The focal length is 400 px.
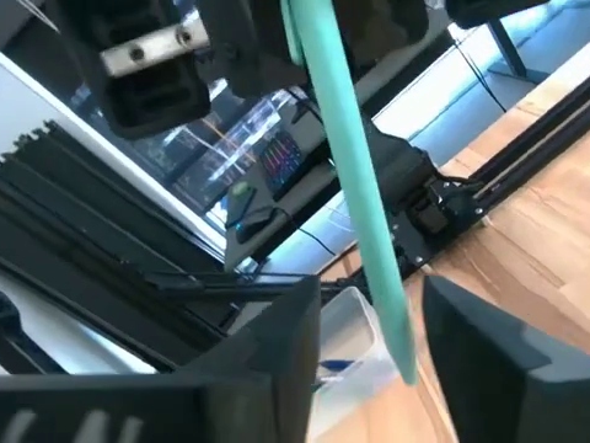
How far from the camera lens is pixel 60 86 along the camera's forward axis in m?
3.160

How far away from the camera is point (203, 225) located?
11.355ft

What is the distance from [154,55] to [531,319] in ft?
1.367

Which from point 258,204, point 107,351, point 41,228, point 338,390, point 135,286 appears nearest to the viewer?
point 338,390

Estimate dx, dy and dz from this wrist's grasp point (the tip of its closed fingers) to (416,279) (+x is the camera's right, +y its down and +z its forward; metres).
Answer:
(0.153, 0.066, 0.455)

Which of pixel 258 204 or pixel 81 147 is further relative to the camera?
pixel 81 147

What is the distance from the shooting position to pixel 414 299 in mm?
540

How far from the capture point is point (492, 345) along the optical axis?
64 mm

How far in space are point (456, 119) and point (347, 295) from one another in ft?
7.836

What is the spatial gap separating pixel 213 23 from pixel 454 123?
2.692m

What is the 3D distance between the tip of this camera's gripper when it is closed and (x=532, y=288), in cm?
39.7

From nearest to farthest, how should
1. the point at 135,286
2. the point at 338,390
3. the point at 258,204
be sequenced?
the point at 338,390
the point at 135,286
the point at 258,204

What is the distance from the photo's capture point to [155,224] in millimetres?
3211

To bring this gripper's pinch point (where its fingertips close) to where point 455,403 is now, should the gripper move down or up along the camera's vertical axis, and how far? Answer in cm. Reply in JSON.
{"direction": "down", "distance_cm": 2.0}

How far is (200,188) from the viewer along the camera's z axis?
3.509 m

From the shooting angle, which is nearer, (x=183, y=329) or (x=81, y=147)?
(x=183, y=329)

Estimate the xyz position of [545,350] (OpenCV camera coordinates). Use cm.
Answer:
(4.2, 2.1, 6.2)

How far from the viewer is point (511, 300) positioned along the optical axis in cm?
42.7

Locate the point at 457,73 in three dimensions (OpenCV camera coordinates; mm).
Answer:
(1293, -1175, 3033)

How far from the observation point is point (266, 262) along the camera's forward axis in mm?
971

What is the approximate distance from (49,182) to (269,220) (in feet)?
8.467

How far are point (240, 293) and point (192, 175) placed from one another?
3.029 metres

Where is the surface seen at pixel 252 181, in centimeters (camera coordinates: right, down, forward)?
(-13.0, -12.7, 129.5)

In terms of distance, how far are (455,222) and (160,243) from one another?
2.905 metres

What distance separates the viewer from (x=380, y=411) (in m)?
0.458

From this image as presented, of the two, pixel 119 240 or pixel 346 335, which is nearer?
pixel 346 335

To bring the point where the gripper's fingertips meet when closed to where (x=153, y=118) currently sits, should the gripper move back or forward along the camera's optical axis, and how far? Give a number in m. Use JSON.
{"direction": "forward", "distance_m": 0.071}
